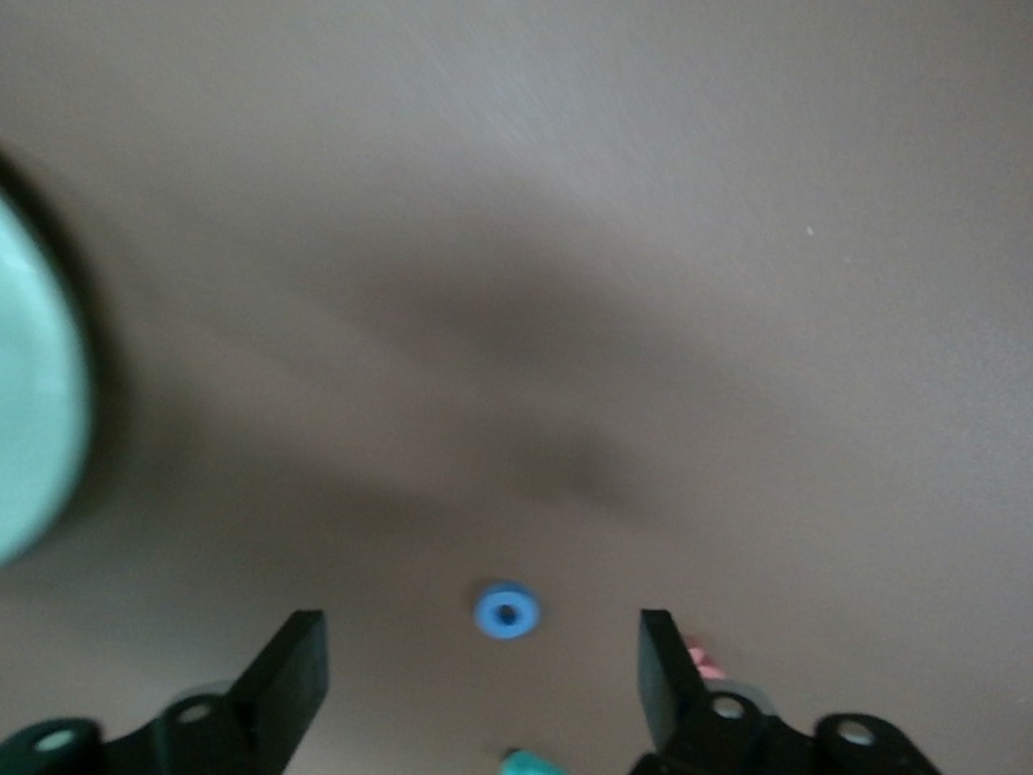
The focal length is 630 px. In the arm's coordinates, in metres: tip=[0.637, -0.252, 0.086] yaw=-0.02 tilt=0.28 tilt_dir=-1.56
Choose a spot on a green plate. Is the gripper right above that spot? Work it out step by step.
Green plate: pixel (44, 359)
Where the gripper would land: (494, 454)
Offset right in the picture ≈ -0.165 m
Offset up in the picture ≈ 0.049 m
Picture right, in the arm's axes = (cos(yaw), sin(yaw)) = (cos(-0.02), sin(-0.02)) = (1.000, -0.020)
Picture up, in the arm's axes = (-sin(yaw), cos(yaw)) = (0.020, 1.000)
Move = offset right × picture right + offset up × picture up = -0.165 × (1.000, -0.020) + 0.049 × (0.020, 1.000) = (-0.164, 0.052) m
Target = tip + move = (0.637, -0.252) + (-0.164, 0.052) = (0.473, -0.200) m
Distance to move = √((-0.164)² + 0.052²) = 0.172 m
Lined up (within 0.02 m)? 0.172 ≥ 0.02, so no
